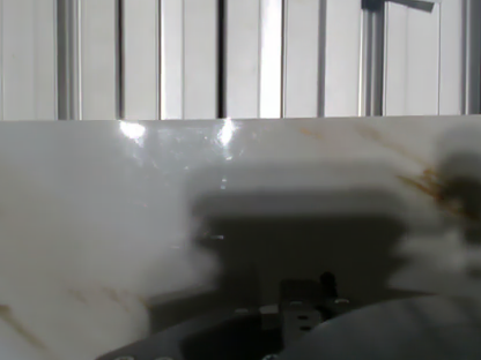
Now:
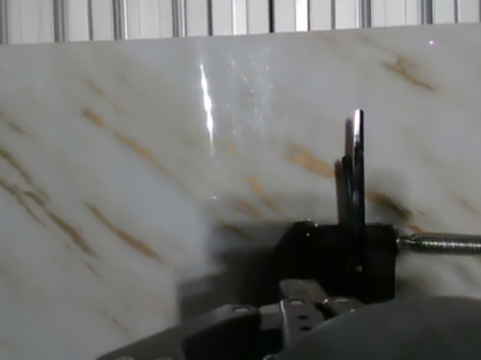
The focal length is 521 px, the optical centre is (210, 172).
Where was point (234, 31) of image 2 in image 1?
[157, 111]
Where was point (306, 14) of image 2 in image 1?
[274, 87]
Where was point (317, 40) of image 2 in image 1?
[290, 130]
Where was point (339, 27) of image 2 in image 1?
[326, 109]
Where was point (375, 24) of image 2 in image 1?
[383, 107]
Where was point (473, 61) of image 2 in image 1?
out of view
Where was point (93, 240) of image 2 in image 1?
out of view
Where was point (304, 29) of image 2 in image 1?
[270, 111]
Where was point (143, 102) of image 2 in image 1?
[6, 223]
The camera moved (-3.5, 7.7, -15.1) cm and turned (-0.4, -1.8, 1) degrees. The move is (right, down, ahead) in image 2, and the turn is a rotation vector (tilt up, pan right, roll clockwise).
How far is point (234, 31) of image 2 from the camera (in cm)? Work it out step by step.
In image 1: (157, 111)
Lens distortion: small
Without the rotation = (157, 111) rotated by (0.4, 1.8, -1) degrees = (172, 108)
Shift in y = 108 - 31 = 77 px
Pixels from centre = 108 - 172 = -64 px
Depth = (focal length · move down - pixels from centre · move ahead) / shift = (521 · 7.7 - (-64) · (-15.1)) / 77 = (4011.7 - 966.4) / 77 = 3045.3 / 77 = 39.5 cm
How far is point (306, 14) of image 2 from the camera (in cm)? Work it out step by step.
In image 1: (274, 87)
Lens distortion: small
Without the rotation = (274, 87) rotated by (0.4, 1.8, -1) degrees = (289, 82)
Shift in y = 82 - 14 = 68 px
Pixels from centre = 82 - 172 = -90 px
Depth = (focal length · move down - pixels from centre · move ahead) / shift = (521 · 7.7 - (-90) · (-15.1)) / 68 = (4011.7 - 1359) / 68 = 2652.7 / 68 = 39.0 cm
